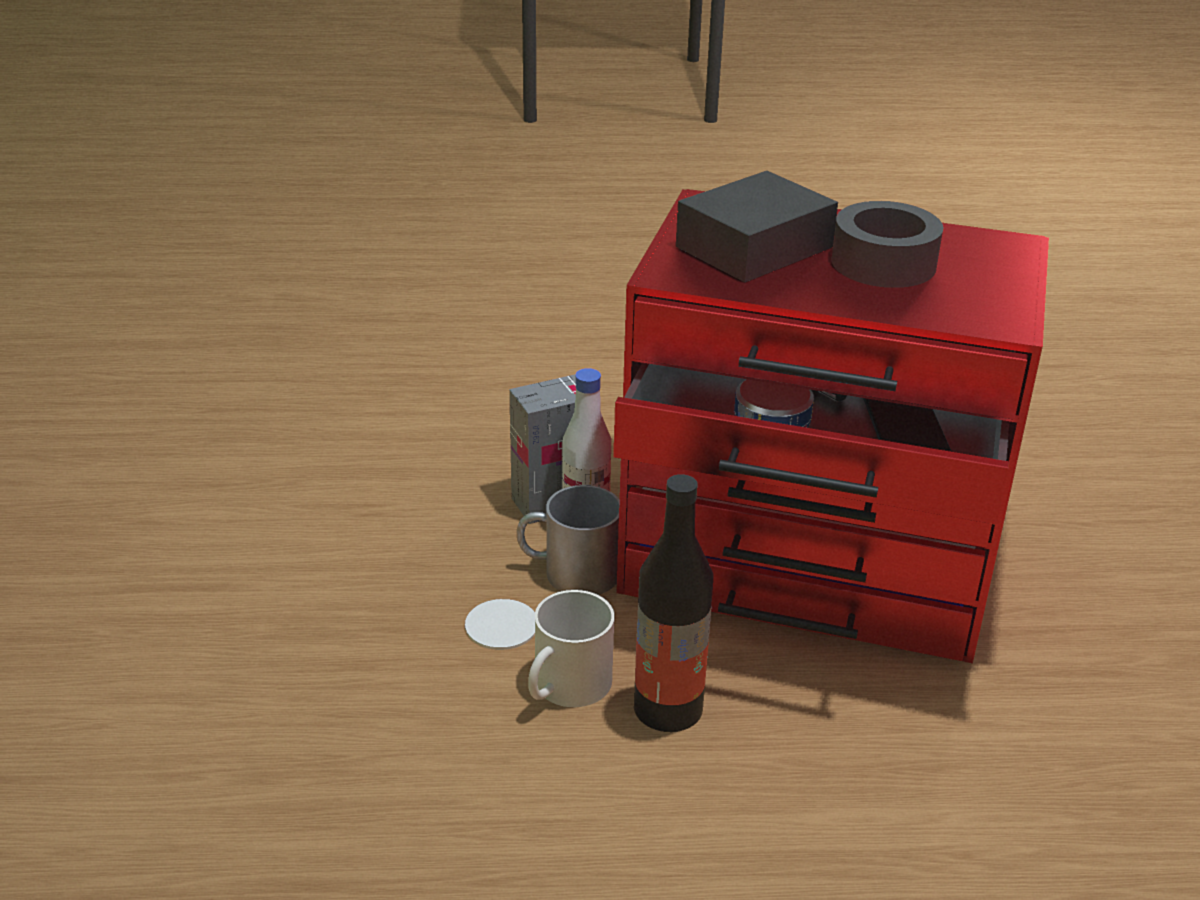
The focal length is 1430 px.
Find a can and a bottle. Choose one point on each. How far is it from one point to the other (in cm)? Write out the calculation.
Can: at (774, 403), depth ≈ 153.9 cm
Bottle: at (673, 618), depth ≈ 144.3 cm
Gap in the image plane ≈ 24.8 cm
Depth gap = 153.9 - 144.3 = 9.6 cm
Total distance = sqrt(gap in the image plane^2 + depth gap^2) = sqrt(24.8^2 + 9.6^2) = 26.6 cm
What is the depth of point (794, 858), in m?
1.395
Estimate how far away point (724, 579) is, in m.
1.651
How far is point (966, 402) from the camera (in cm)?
144.1
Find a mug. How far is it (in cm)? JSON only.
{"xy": [578, 547], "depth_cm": 167.5}
